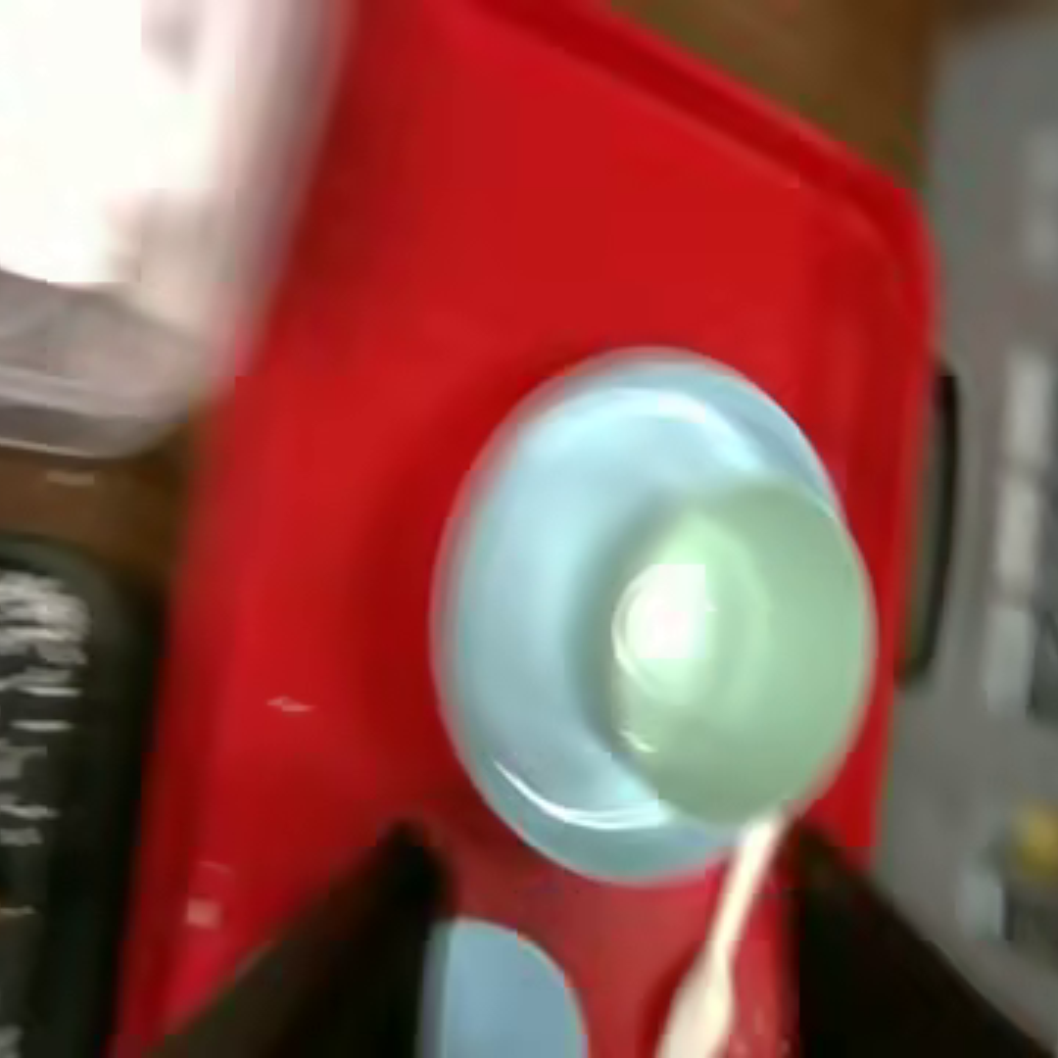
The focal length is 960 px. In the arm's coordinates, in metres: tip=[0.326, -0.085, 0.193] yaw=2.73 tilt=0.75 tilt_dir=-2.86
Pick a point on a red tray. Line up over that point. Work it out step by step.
Red tray: at (574, 207)
Going straight down, the gripper lands at: (180, 648)
Offset right in the picture: about 0.128 m
Offset up in the picture: about 0.146 m
Picture right, in the arm's axes = (cos(yaw), sin(yaw)) = (cos(2.73), sin(2.73)) = (-0.916, 0.400)
Picture up, in the arm's axes = (-sin(yaw), cos(yaw)) = (-0.400, -0.916)
Move = offset right * picture right + offset up * picture up = 0.128 * (-0.916, 0.400) + 0.146 * (-0.400, -0.916) = (-0.176, -0.083) m
Target = tip + move = (0.326, -0.085) + (-0.176, -0.083) = (0.150, -0.168) m
Length of the move = sqrt((-0.176)^2 + (-0.083)^2) = 0.195 m
Lined up before the move (within 0.02 m)? 0.195 >= 0.02, so no
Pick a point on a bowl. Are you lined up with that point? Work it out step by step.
Bowl: at (653, 598)
Going straight down, the gripper lands at: (180, 648)
Offset right in the picture: about 0.167 m
Offset up in the picture: about 0.007 m
Picture right, in the arm's axes = (cos(yaw), sin(yaw)) = (cos(2.73), sin(2.73)) = (-0.916, 0.400)
Picture up, in the arm's axes = (-sin(yaw), cos(yaw)) = (-0.400, -0.916)
Move = offset right * picture right + offset up * picture up = 0.167 * (-0.916, 0.400) + 0.007 * (-0.400, -0.916) = (-0.156, 0.060) m
Target = tip + move = (0.326, -0.085) + (-0.156, 0.060) = (0.170, -0.025) m
Length of the move = sqrt((-0.156)^2 + 0.060^2) = 0.167 m
Lined up (within 0.02 m)? 0.167 >= 0.02, so no
